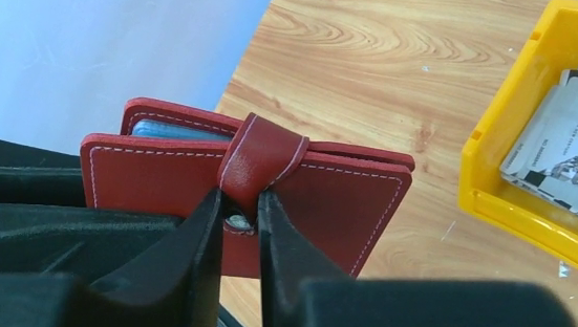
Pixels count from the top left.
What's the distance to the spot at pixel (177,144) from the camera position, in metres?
0.132 metres.

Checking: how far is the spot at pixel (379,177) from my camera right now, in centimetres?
15.1 centimetres.

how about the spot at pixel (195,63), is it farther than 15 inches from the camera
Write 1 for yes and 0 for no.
1

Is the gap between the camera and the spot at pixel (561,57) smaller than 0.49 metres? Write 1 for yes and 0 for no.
1

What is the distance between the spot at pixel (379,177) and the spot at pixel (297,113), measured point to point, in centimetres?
43.2 centimetres.

